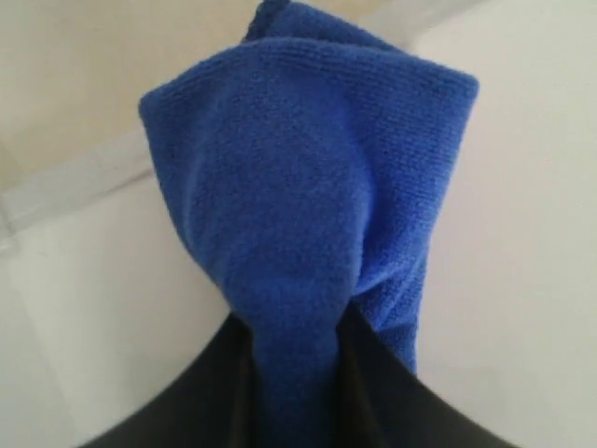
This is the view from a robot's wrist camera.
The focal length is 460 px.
Input: So how far is the cloth located at (298, 206) from the spot at pixel (549, 31)? [m]
Output: roughly 0.111m
Input: In this picture, how far from the camera is the cloth located at (298, 206)? [m]
Output: roughly 0.099m
Input: How far away does the spot at pixel (255, 68) sit from the point where this was shot? [m]
Output: roughly 0.104m
Input: How far is the spot at pixel (513, 105) from me, looking through this camera? [m]
Output: roughly 0.147m
Input: Distance from camera to the spot at pixel (549, 31): does it exceed 0.3m? (Y/N)
Output: N
Input: How far is the spot at pixel (513, 105) to the spot at pixel (538, 44)? [m]
Output: roughly 0.022m
Input: Compute the depth of the spot at pixel (24, 191) in camera coordinates. [m]
Output: roughly 0.151m
